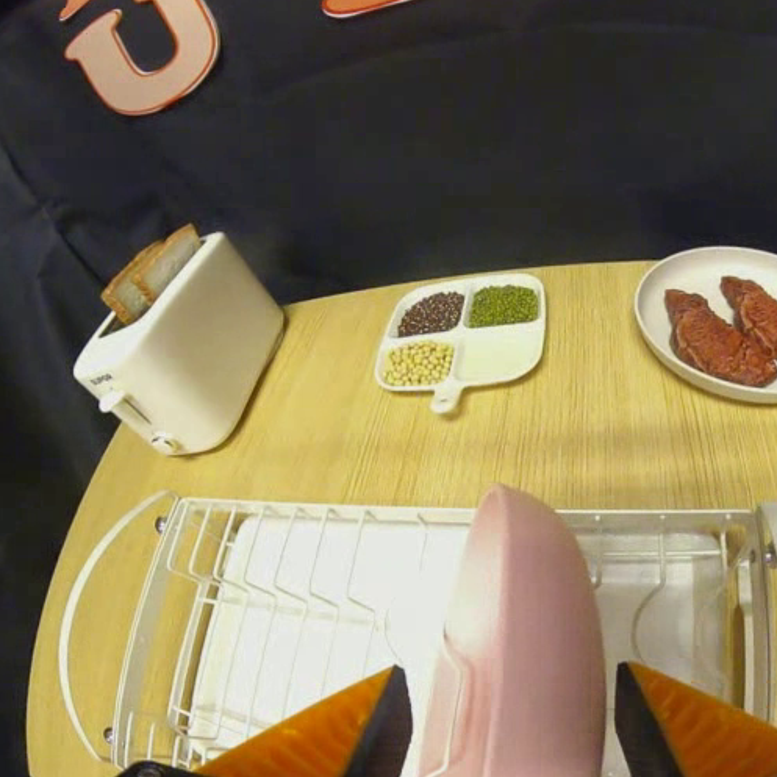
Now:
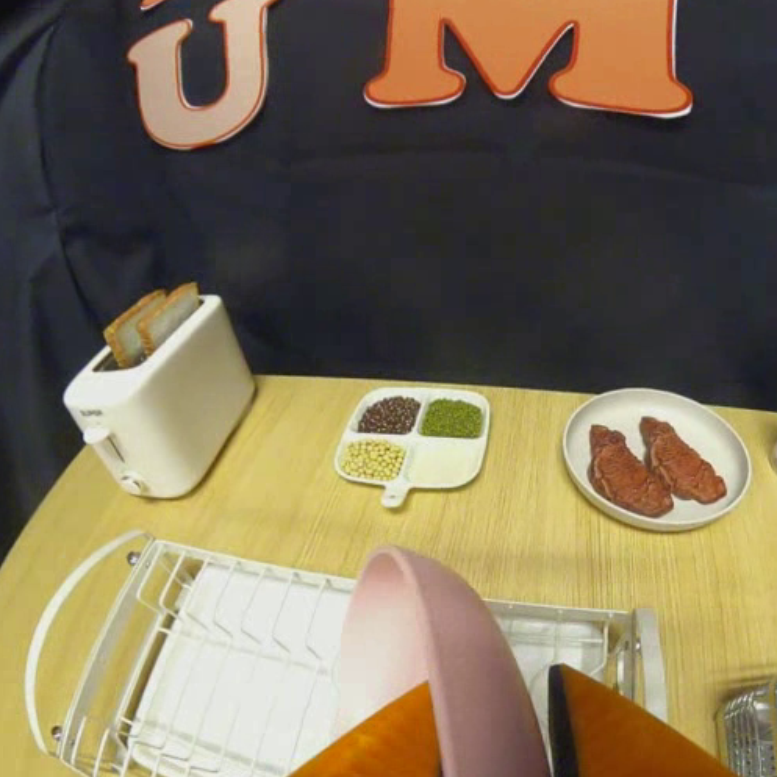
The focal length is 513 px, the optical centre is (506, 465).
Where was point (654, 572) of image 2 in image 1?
[768, 456]
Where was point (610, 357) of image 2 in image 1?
[668, 221]
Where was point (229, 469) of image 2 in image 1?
[265, 408]
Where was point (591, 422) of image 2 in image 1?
[664, 288]
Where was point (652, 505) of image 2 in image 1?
[754, 373]
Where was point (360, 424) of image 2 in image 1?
[399, 329]
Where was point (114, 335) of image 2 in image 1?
[113, 295]
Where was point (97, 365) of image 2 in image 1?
[104, 330]
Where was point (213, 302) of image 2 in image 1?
[215, 240]
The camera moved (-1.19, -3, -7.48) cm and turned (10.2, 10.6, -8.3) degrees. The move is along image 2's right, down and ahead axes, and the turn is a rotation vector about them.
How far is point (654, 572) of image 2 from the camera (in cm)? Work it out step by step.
Match in image 1: (768, 456)
Lens distortion: too large to triangulate
Depth by eye ≈ 41.4 cm
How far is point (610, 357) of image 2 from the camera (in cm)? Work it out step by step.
Match in image 1: (668, 221)
Lens distortion: too large to triangulate
Depth by eye ≈ 62.6 cm
